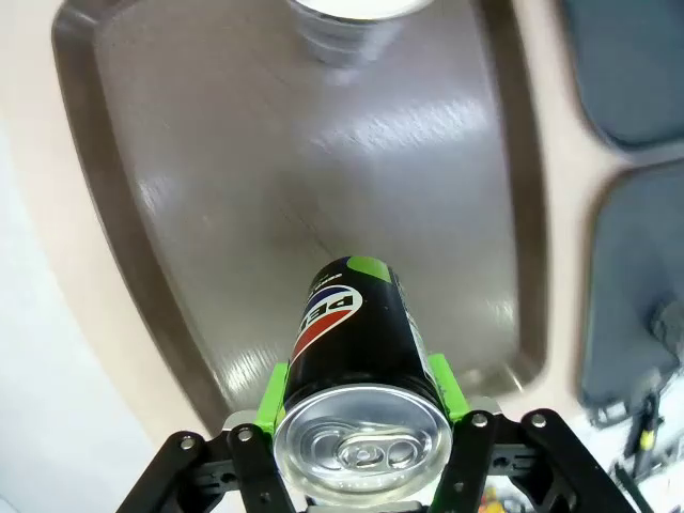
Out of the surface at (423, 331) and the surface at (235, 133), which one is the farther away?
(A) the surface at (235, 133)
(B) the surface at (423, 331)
(B)
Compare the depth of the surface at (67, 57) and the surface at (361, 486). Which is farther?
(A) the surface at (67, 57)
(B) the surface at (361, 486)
(A)
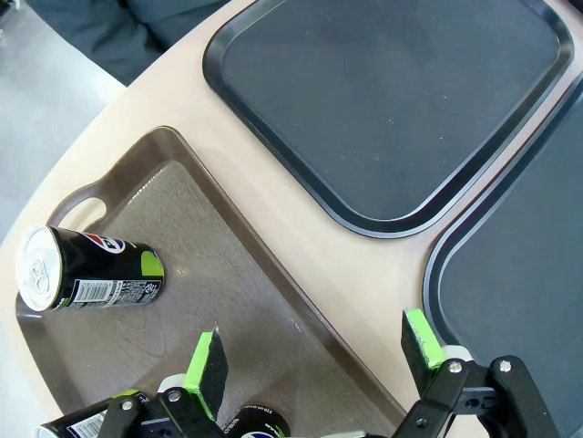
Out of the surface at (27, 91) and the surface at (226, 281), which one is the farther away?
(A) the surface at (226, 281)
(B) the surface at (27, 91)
(B)
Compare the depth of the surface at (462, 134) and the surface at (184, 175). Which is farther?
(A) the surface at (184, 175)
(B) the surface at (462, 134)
(A)
